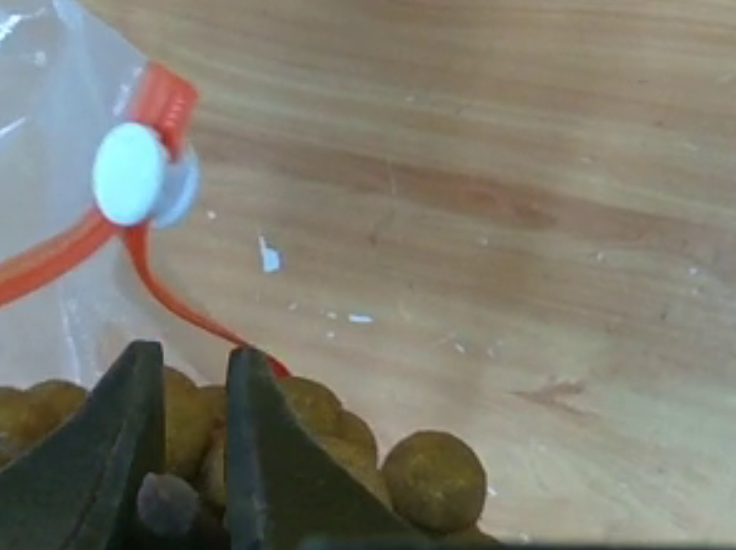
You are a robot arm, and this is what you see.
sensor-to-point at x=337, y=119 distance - 35.9 centimetres
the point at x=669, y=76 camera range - 33.0 centimetres
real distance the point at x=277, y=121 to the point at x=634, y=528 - 19.4 centimetres
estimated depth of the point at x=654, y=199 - 33.8 centimetres
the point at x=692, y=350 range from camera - 34.5 centimetres
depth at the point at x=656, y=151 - 33.5 centimetres
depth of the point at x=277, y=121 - 36.5 centimetres
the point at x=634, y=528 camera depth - 36.1 centimetres
